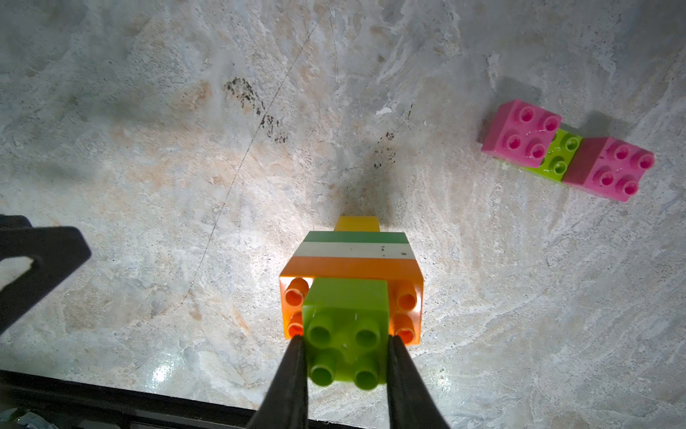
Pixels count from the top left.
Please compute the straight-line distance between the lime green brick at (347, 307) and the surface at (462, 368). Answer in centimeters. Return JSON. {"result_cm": 21.0}
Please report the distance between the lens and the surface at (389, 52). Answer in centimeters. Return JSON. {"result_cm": 17.1}
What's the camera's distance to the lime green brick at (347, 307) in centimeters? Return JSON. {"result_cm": 8.4}
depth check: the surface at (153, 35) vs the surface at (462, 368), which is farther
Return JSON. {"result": "surface at (462, 368)"}
